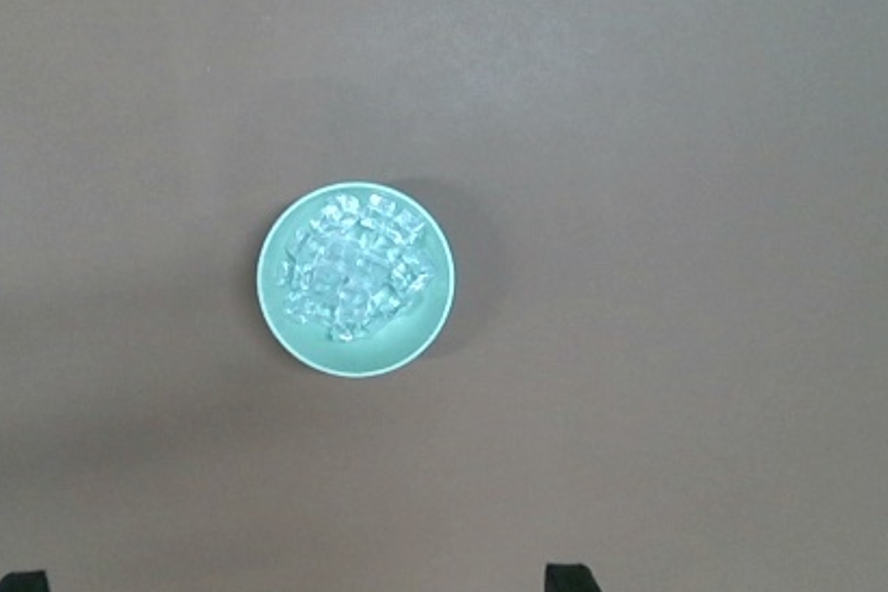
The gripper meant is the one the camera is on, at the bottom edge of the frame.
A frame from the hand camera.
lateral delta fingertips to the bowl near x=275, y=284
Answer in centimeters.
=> 4.1 to the left
